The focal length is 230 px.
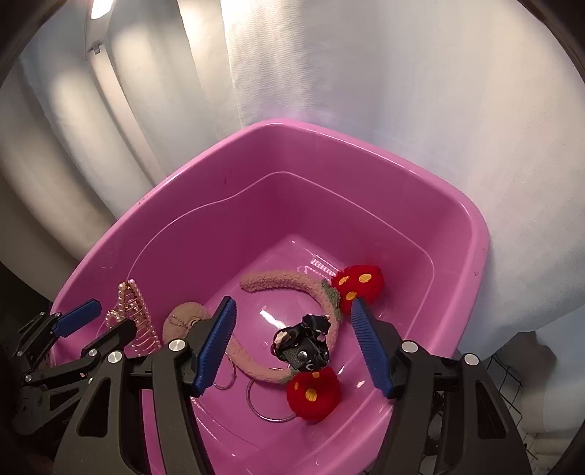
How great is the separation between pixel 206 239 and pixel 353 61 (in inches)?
9.53

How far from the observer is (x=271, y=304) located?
0.990 feet

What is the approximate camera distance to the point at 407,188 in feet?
0.528

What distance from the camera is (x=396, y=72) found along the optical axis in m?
0.138

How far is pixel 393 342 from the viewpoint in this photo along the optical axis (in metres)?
0.079

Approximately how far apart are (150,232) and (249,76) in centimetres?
18.7

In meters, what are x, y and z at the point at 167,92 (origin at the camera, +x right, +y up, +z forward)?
(-0.211, 0.262, 0.264)

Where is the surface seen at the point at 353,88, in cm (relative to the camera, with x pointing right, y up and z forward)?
(5.4, 14.4, 15.9)

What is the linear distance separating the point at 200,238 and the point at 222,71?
0.237 metres

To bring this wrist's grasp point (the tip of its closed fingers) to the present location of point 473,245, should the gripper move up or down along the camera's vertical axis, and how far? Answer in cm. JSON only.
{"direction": "up", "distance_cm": 3.9}

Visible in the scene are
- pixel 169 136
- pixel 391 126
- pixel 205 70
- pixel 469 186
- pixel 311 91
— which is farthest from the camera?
pixel 169 136

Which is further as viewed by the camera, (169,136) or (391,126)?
(169,136)

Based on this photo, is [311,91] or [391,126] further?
[391,126]

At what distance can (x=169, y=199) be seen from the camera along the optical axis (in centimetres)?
19.3

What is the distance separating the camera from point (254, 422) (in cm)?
21.6

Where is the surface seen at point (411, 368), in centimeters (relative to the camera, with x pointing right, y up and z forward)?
(4.1, -4.2, 6.2)

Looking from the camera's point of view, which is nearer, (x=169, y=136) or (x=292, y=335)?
(x=292, y=335)

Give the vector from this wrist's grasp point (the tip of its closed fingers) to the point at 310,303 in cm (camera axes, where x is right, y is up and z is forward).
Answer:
(2.2, -3.6, 16.6)

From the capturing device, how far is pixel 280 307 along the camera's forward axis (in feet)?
0.976

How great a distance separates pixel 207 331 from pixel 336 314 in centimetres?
19.1

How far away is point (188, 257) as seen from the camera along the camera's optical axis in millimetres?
243

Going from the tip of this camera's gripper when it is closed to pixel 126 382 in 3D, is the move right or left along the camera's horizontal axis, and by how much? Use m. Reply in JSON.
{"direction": "left", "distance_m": 0.063}

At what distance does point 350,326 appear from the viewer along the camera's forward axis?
10.68 inches

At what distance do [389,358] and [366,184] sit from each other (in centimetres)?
16.0

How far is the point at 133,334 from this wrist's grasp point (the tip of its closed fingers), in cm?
12.7

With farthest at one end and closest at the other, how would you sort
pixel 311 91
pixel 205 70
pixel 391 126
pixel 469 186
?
1. pixel 205 70
2. pixel 391 126
3. pixel 311 91
4. pixel 469 186

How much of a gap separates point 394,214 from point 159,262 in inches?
9.65
